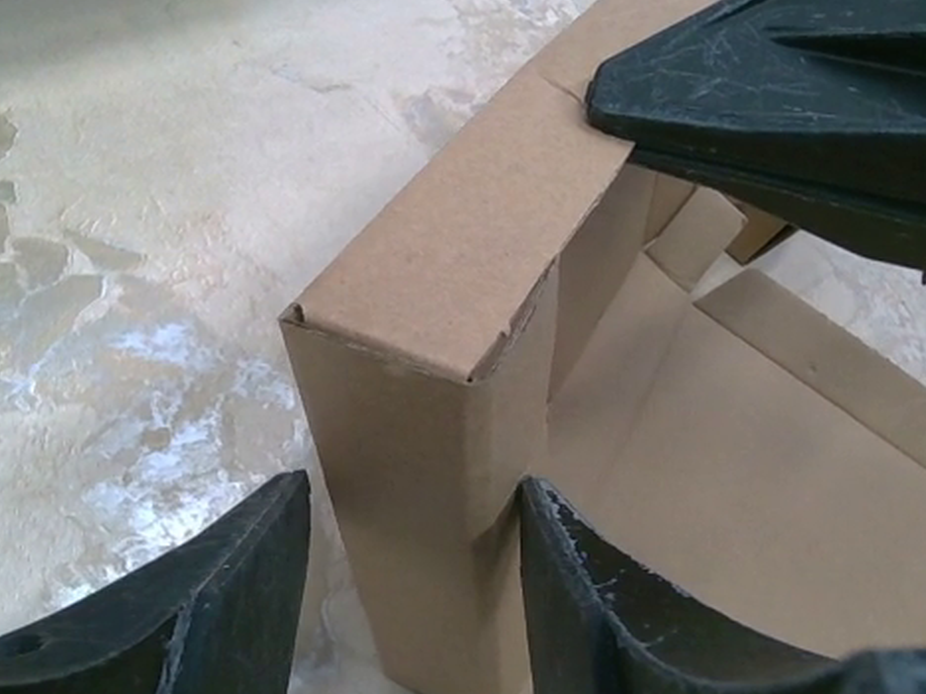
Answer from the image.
From the tips of the fingers, how far is it to the brown corrugated cardboard paper box at (511, 329)? (in millimeters) No need to be exact.
~49 mm

